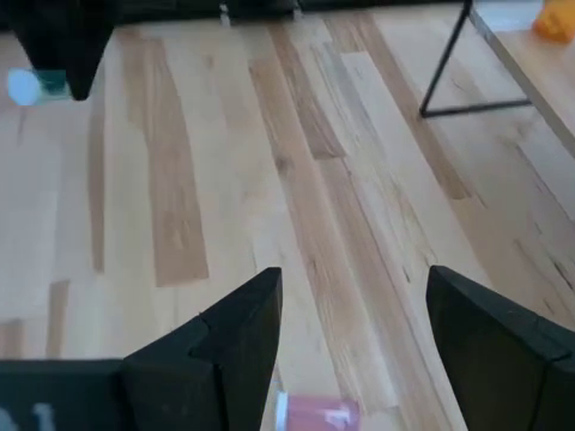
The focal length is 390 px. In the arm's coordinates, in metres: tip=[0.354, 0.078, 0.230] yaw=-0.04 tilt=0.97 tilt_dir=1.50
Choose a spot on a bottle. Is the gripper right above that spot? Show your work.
Bottle: pixel (552, 25)
Where the gripper would land: (319, 414)
Offset right in the picture ≈ 0.201 m
Offset up in the picture ≈ 0.295 m
Picture right, in the arm's axes = (cos(yaw), sin(yaw)) = (cos(-0.04), sin(-0.04)) = (0.999, -0.040)
Picture up, in the arm's axes = (-sin(yaw), cos(yaw)) = (0.040, 0.999)
Move = offset right × picture right + offset up × picture up = 0.201 × (0.999, -0.040) + 0.295 × (0.040, 0.999) = (0.213, 0.287) m
Goal = tip + move = (0.354, 0.078) + (0.213, 0.287) = (0.567, 0.365) m
Length of the move = √(0.213² + 0.287²) = 0.357 m
Lined up (within 0.02 m)? 0.357 ≥ 0.02, so no
